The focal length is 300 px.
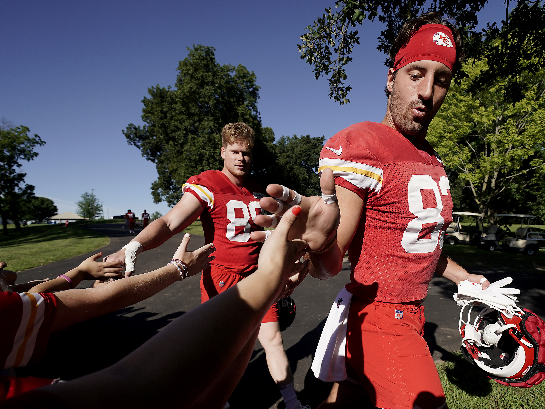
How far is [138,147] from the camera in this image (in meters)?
30.7

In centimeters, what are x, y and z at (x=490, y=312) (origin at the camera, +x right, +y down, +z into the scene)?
(155, 77, 207)

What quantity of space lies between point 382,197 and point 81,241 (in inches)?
694

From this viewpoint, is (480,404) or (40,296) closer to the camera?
(40,296)

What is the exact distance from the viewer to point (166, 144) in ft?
83.6

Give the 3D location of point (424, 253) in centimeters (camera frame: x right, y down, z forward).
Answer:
(89, 29, 172)

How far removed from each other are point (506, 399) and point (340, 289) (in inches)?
161

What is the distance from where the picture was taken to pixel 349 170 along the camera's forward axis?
5.00 feet

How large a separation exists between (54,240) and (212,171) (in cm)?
1731

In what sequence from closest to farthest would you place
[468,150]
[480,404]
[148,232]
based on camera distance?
[148,232], [480,404], [468,150]

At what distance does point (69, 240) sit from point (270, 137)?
2130 centimetres

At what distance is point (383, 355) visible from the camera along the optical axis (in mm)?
1632

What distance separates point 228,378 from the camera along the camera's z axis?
3.26 ft

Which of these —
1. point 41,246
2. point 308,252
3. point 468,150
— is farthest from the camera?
point 468,150

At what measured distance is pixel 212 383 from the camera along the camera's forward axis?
789mm

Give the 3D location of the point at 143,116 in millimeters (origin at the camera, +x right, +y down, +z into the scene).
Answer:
(-12136, -8267, 28843)

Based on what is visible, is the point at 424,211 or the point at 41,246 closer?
the point at 424,211

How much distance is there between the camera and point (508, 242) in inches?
609

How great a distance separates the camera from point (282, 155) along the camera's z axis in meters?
34.0

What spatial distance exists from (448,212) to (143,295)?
2.01m

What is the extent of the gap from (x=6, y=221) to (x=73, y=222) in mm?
13165

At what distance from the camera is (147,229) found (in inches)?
91.0
